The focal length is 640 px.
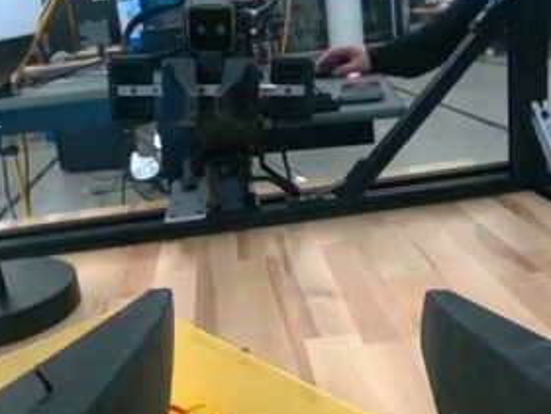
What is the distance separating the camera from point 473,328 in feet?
0.30

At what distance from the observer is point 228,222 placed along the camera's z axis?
678 mm

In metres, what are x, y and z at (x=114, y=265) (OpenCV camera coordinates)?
(-0.156, 0.057, 0.608)

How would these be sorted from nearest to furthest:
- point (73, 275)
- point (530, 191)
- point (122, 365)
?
point (122, 365) < point (73, 275) < point (530, 191)

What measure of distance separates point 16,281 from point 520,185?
0.53m

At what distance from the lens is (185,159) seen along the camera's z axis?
29.11 inches

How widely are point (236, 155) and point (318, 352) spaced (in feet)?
1.06

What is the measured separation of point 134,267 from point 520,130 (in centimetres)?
45.3

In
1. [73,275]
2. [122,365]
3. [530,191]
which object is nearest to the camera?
[122,365]

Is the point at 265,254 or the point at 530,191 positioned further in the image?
the point at 530,191

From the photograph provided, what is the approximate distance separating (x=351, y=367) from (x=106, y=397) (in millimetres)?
370

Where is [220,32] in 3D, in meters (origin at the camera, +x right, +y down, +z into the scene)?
(-0.048, -0.151, 0.549)

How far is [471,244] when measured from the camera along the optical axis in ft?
1.89

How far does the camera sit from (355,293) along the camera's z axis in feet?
1.70

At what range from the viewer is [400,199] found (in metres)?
0.68

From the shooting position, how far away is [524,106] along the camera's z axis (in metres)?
0.73

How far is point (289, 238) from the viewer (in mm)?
625

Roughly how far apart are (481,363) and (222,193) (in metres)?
0.62

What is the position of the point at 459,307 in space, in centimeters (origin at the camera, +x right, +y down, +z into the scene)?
(2.8, 1.5, 9.8)

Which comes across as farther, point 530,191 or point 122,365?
point 530,191

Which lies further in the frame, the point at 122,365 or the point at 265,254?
the point at 265,254

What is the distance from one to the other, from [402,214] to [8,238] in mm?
435

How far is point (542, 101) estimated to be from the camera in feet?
2.37
